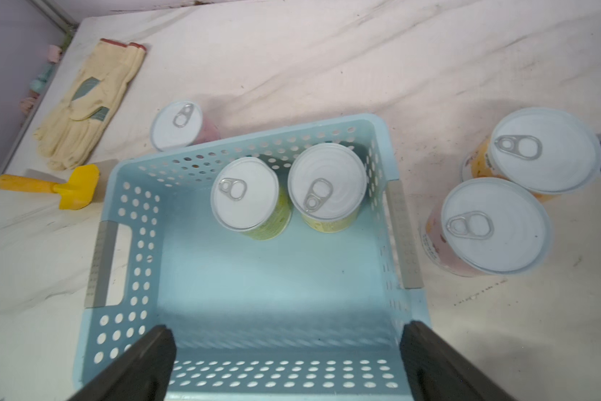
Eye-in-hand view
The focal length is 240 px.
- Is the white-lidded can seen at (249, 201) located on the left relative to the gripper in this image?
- yep
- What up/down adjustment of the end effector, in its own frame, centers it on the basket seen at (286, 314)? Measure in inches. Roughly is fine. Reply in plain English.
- The up/down offset of the basket seen at (286, 314) from the tool axis, in the gripper's frame, is 5 inches down.
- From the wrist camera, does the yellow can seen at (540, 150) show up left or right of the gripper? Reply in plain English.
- Relative to my fingers, the yellow can seen at (540, 150) is on my right.
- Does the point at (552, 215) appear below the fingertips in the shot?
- Nope.
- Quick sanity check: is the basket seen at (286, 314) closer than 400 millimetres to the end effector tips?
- yep
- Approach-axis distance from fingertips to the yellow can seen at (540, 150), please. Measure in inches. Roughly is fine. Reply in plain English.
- The approach-axis offset between the TCP and the yellow can seen at (540, 150) is 6 inches.
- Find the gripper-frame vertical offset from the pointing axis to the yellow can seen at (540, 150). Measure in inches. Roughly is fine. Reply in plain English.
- The TCP, moving up or down in the gripper frame to center on the yellow can seen at (540, 150), needs to go 1 inch up.
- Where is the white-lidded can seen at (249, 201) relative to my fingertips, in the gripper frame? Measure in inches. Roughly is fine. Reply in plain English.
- The hand-frame displacement from the fingertips to the white-lidded can seen at (249, 201) is 2 inches left, 1 inch down and 6 inches forward.
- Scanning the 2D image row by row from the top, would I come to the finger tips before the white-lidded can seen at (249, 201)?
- Nope.
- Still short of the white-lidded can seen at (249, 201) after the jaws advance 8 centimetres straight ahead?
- yep
